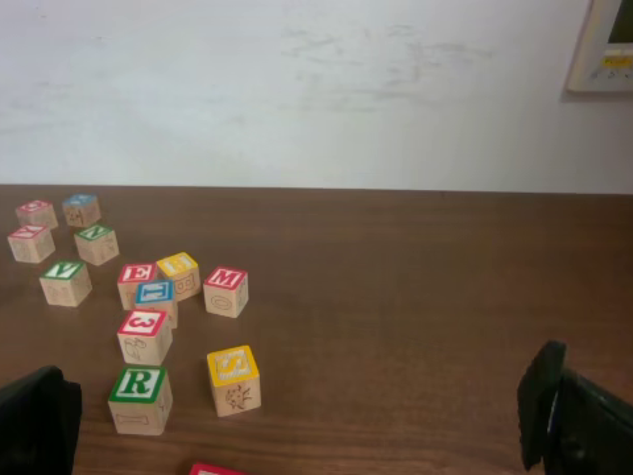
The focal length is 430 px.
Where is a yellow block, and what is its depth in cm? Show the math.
Position in the image: (232, 364)
Opposite edges: (209, 371), (253, 360)
Apparent size = √((253 - 209)² + (371 - 360)²) = 45 px
Physical size ≈ 3.0 cm
Depth = focal length × physical size / apparent size = 430 × 3.0 / 45 = 28.7 cm
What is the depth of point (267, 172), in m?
0.620
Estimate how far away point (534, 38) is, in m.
0.507
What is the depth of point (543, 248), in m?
0.471
